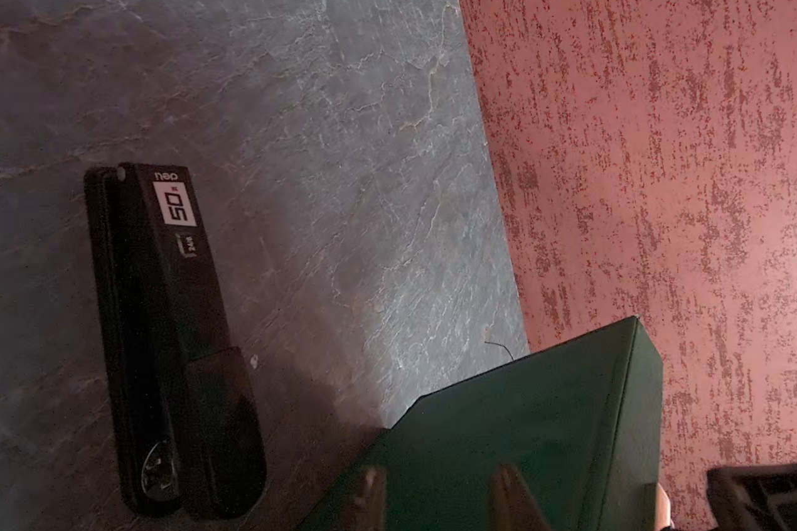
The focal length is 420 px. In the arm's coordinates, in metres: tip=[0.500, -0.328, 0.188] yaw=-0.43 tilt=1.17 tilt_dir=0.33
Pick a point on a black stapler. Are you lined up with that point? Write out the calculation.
Black stapler: at (187, 429)
Spot straight below the gripper: (87, 420)
Error right in the picture ≈ 0.016 m
Error up in the picture ≈ -0.002 m
Picture right, in the arm's axes = (cos(yaw), sin(yaw)) = (cos(-0.43), sin(-0.43)) = (0.909, -0.417)
Picture up, in the arm's axes = (-sin(yaw), cos(yaw)) = (0.417, 0.909)
Move = error right × picture right + error up × picture up = 0.016 × (0.909, -0.417) + (-0.002) × (0.417, 0.909) = (0.014, -0.008) m
New position = tip + move = (0.500, -0.328) + (0.014, -0.008) = (0.514, -0.336) m
Length of the move = √(0.014² + (-0.008)²) = 0.016 m
Lined up (within 0.02 m)? 0.016 < 0.02, so yes
